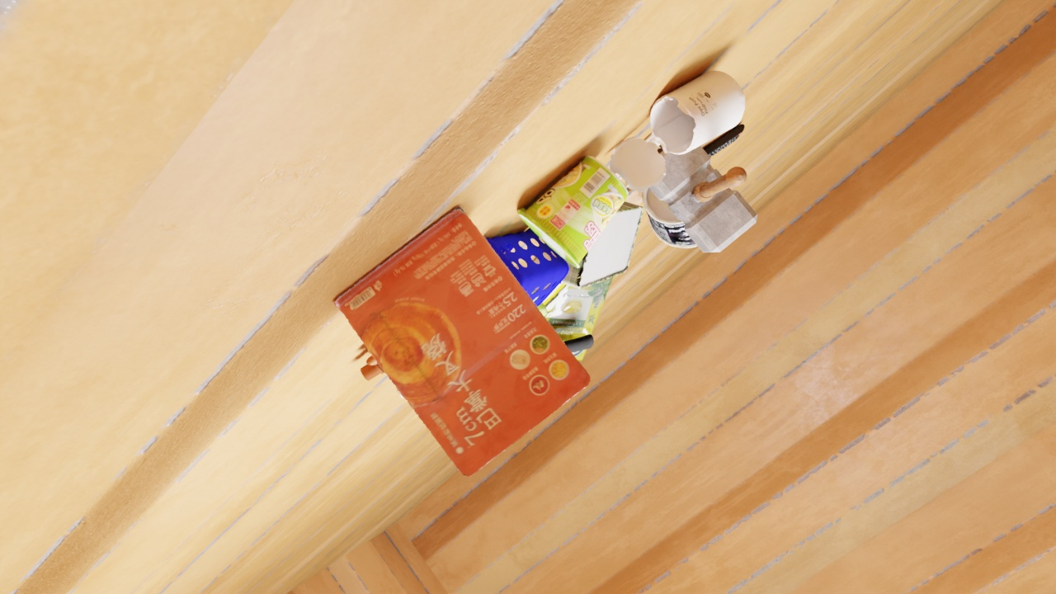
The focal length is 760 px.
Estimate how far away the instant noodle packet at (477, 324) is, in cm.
77.0
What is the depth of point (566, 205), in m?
0.858
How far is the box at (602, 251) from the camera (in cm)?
112.6
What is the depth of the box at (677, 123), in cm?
93.9
